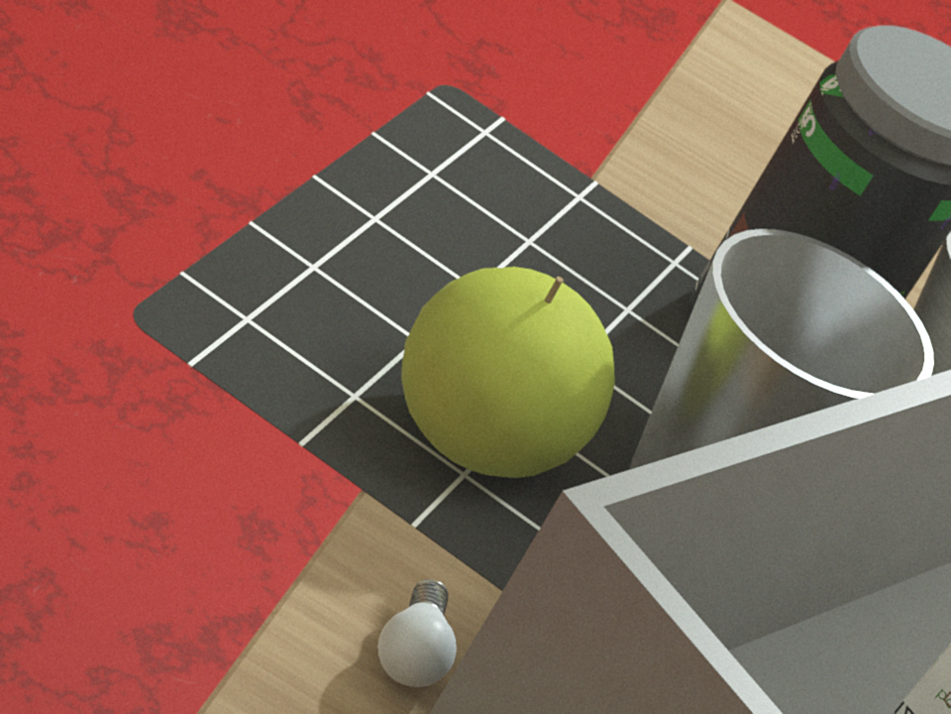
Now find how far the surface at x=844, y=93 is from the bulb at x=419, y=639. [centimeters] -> 28.2 centimeters
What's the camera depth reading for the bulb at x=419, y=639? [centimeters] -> 82.0 centimeters
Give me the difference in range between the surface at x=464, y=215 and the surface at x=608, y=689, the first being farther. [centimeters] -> 29.5 centimeters
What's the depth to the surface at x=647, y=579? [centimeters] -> 72.9 centimeters
